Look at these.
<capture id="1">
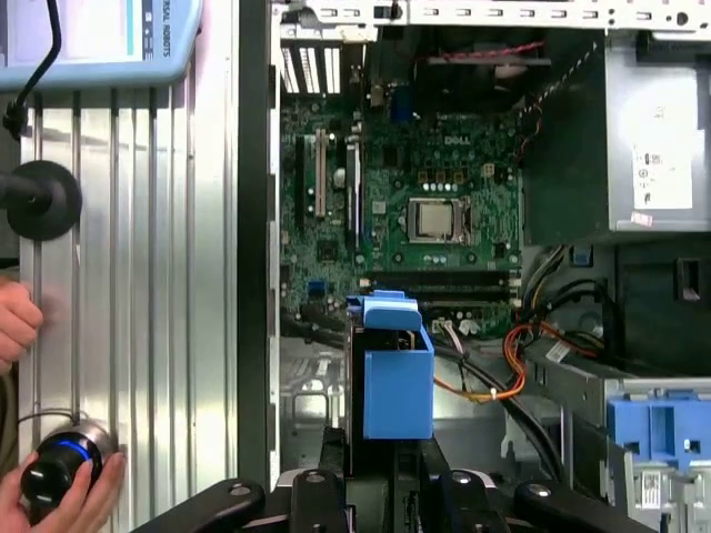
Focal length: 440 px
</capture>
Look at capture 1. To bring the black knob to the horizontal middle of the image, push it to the right.
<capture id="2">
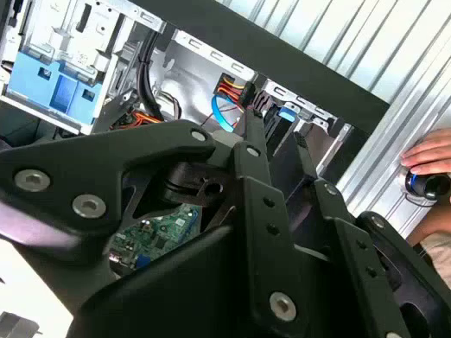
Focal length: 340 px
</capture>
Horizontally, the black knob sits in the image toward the right.
